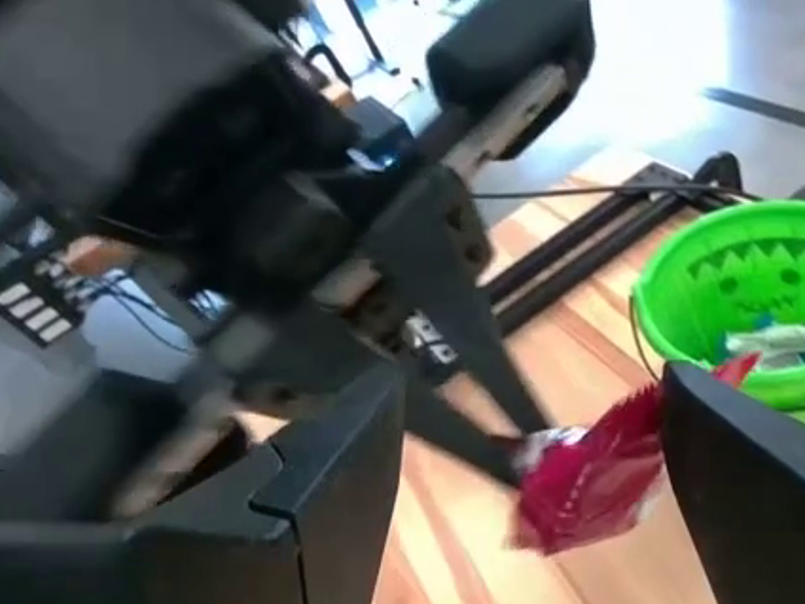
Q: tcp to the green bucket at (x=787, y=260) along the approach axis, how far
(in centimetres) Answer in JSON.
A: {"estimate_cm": 36}
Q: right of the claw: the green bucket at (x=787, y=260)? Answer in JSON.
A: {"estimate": true}
